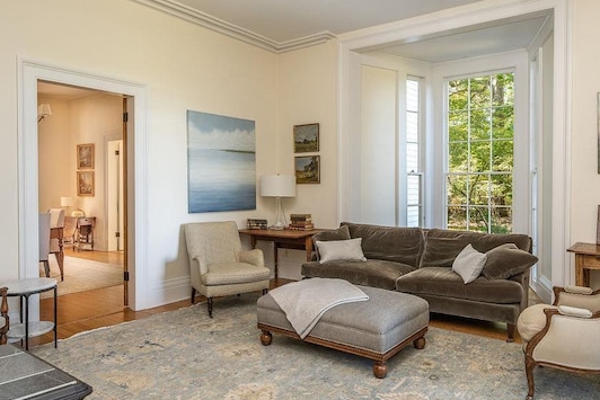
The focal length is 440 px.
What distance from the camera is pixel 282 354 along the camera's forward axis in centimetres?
334

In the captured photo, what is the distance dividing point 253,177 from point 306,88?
1.43 metres

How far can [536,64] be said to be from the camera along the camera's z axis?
5633mm

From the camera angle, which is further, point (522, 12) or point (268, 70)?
point (268, 70)

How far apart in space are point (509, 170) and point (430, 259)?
9.01ft

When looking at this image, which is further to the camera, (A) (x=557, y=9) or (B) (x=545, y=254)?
(B) (x=545, y=254)

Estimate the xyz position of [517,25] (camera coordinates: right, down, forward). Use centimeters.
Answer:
(262, -211, 514)

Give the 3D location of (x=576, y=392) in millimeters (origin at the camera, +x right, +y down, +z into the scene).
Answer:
(1696, 1181, 2620)

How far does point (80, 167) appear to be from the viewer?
9190 millimetres

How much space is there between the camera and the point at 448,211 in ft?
22.8

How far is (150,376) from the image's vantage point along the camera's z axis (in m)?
3.00

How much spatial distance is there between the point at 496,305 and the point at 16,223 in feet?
13.4

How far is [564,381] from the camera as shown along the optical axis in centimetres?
277

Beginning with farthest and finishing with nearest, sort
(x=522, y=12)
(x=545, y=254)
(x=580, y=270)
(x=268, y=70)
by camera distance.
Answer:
(x=268, y=70) → (x=545, y=254) → (x=522, y=12) → (x=580, y=270)

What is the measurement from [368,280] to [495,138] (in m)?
3.57

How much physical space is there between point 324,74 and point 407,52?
149 centimetres

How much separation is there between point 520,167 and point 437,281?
10.1ft

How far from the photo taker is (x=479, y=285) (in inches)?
147

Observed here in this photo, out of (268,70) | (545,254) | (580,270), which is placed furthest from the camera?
(268,70)

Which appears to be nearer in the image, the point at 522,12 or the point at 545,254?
the point at 522,12

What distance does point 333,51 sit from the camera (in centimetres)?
574

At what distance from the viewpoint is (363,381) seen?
2.84 m

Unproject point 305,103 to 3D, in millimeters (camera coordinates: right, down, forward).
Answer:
(74, -1338, 6025)
